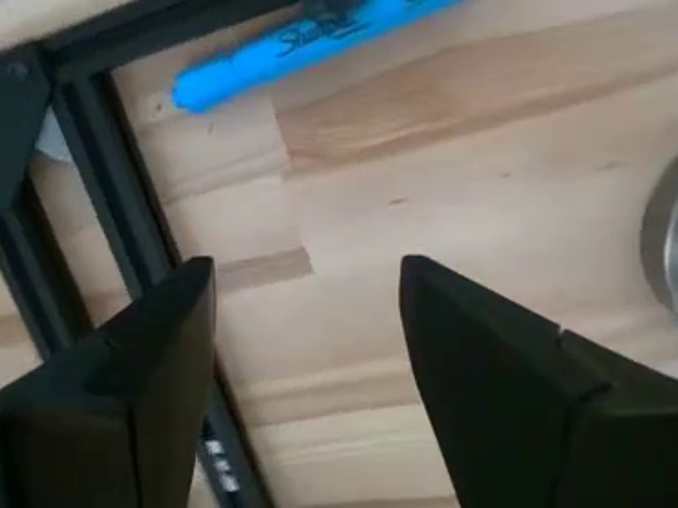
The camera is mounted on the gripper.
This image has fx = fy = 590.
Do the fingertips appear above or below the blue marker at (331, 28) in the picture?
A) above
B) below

B

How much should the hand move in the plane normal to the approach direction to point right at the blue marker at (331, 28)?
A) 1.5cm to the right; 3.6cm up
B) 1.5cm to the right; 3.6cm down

A

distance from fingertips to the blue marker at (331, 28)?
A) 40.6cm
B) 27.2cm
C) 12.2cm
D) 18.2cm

C

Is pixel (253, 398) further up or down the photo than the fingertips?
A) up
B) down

B

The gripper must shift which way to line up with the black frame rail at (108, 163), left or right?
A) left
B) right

A

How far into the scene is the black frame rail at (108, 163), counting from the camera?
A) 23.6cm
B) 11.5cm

A

